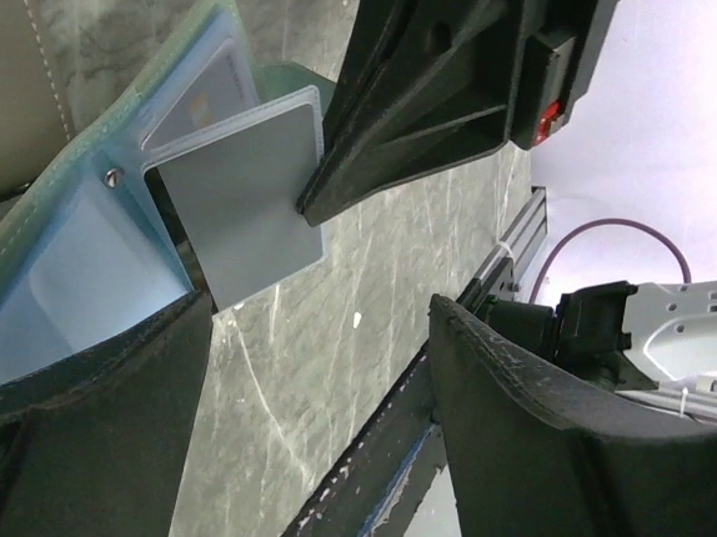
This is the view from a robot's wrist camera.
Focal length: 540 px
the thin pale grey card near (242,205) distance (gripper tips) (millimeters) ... 49
